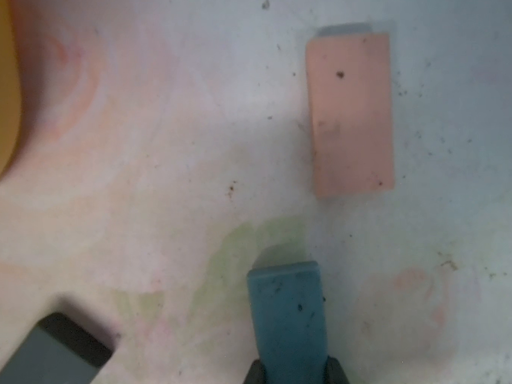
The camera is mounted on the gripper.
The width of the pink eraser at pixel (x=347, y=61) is 2.5 cm.
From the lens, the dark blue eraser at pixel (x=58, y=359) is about 8.6 cm away.
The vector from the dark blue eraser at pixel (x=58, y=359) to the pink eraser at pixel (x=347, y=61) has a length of 13.2 cm.
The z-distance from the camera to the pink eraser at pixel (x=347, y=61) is 7.7 cm.
